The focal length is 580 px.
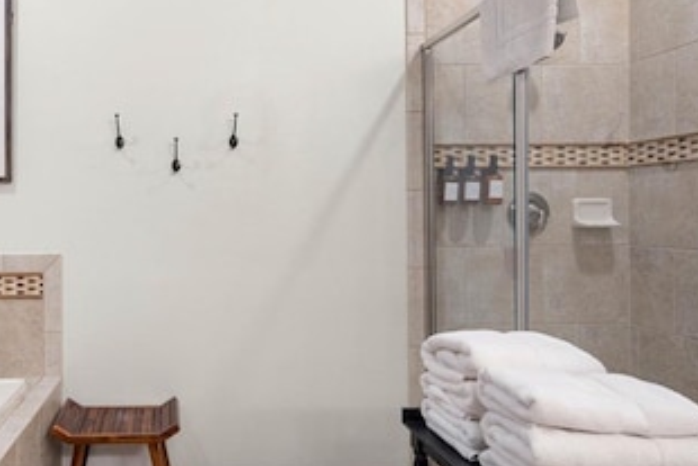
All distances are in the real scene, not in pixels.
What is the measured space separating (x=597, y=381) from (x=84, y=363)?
5.46ft

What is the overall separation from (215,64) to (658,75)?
1424 millimetres

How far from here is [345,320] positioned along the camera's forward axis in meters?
2.29

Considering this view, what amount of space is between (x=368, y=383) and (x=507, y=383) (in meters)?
1.29

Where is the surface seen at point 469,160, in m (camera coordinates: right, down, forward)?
(0.38, -0.25, 2.14)

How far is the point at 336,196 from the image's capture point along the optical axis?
227 cm

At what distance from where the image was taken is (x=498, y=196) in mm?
2051

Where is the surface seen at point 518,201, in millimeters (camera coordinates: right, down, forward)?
(489, -102, 1977)

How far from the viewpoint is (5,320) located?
1.94m

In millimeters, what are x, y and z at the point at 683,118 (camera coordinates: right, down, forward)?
(942, -346, 2013)

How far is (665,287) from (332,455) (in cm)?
123

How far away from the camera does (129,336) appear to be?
81.8 inches

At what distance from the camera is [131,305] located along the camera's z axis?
208 cm

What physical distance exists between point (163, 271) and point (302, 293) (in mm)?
538

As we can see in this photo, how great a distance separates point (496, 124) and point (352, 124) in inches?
20.5

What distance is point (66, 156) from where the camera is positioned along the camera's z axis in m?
1.99

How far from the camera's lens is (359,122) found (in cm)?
228

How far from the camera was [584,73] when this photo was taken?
2.06 m
